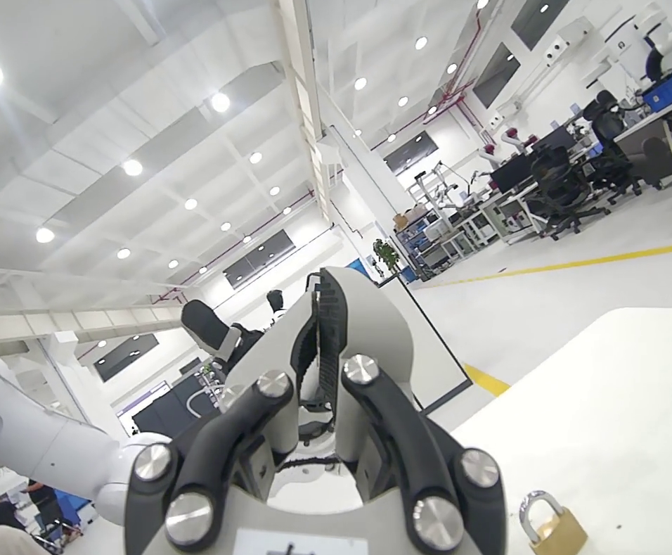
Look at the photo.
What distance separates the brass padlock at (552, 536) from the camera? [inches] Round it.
around 11 in
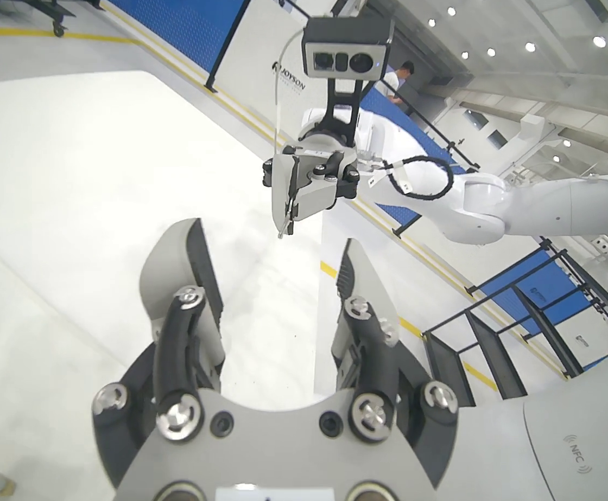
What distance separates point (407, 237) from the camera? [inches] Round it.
around 152 in
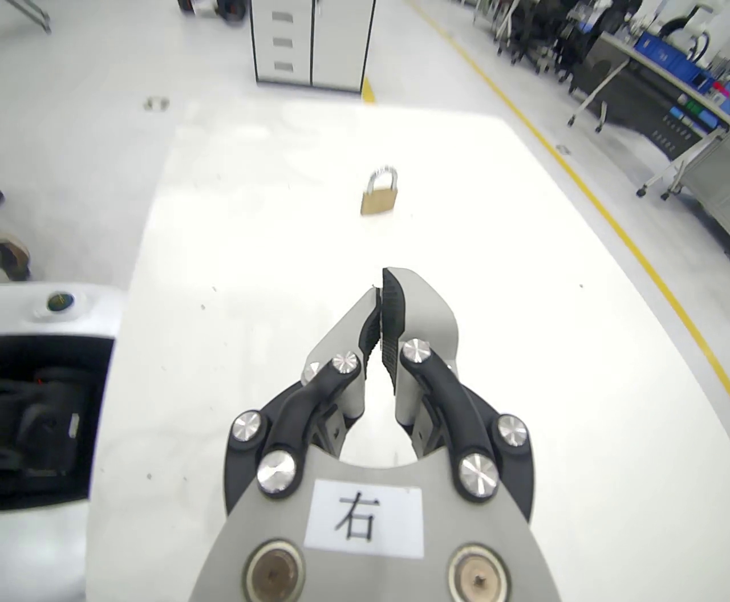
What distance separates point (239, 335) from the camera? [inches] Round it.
around 9 in
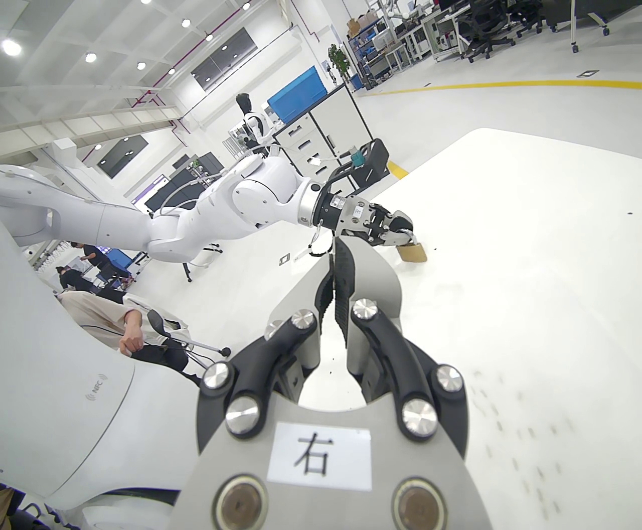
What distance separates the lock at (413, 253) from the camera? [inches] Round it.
around 16 in
